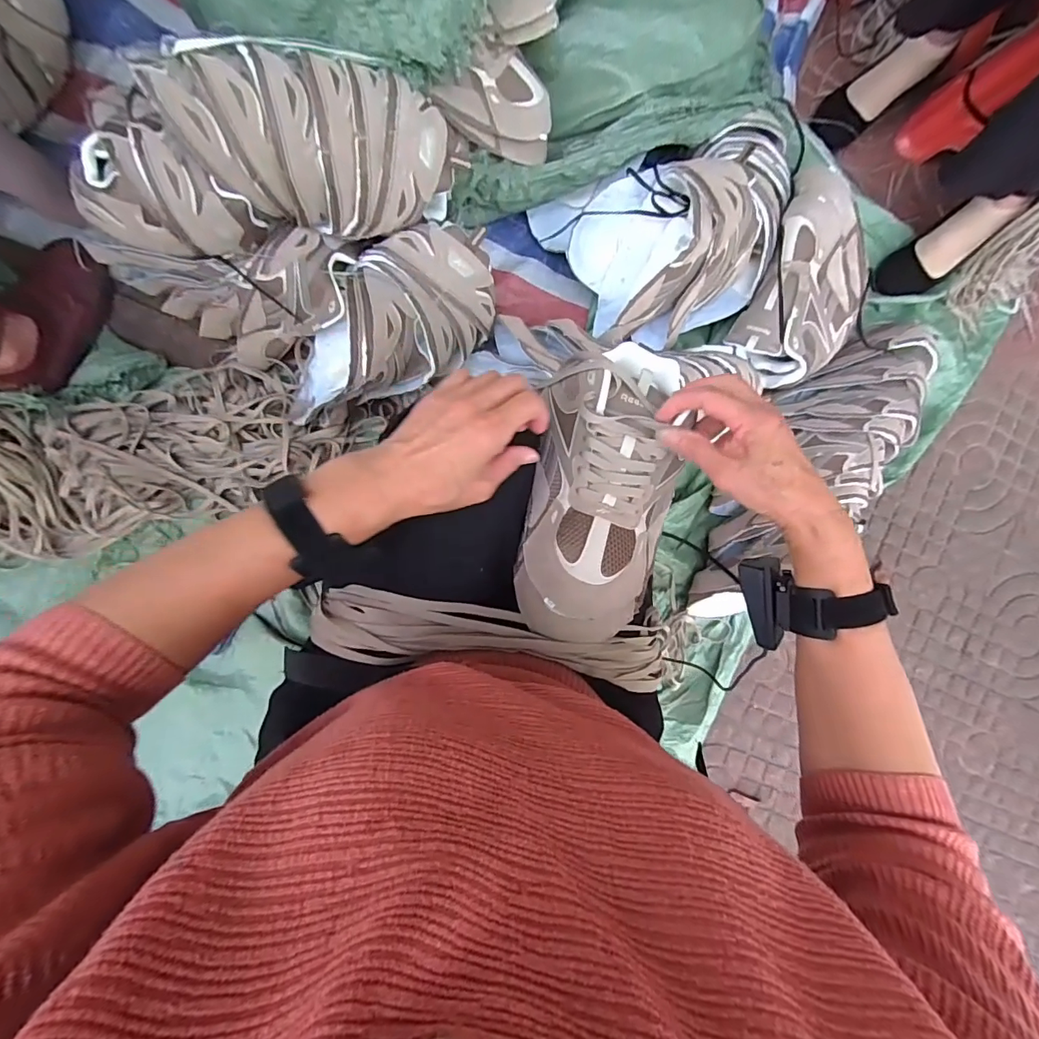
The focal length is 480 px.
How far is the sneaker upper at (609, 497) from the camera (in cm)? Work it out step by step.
Opposite edges: (611, 361), (569, 642)
True span ≈ 25.0 cm
Span in the image = √((611 − 569)² + (642 − 361)²) = 284 px
Depth = focal length × true span / span in the image = 480 × 25.0 / 284 = 42.3 cm
